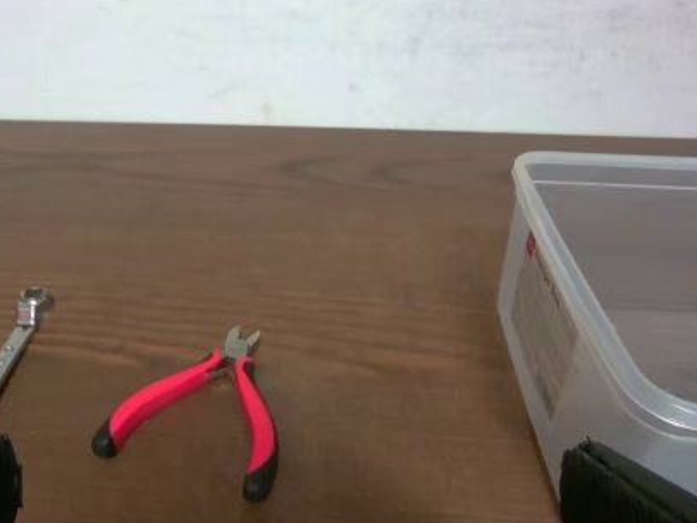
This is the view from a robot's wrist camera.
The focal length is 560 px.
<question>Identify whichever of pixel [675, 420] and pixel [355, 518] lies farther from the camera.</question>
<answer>Pixel [355, 518].</answer>
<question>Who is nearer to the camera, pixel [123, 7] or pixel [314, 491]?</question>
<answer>Pixel [314, 491].</answer>
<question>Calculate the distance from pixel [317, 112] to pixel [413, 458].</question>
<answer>391 millimetres.</answer>
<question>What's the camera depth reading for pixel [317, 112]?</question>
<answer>567 millimetres.</answer>
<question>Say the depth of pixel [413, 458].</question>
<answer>268 millimetres.</answer>
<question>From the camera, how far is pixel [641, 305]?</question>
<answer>372 millimetres.</answer>
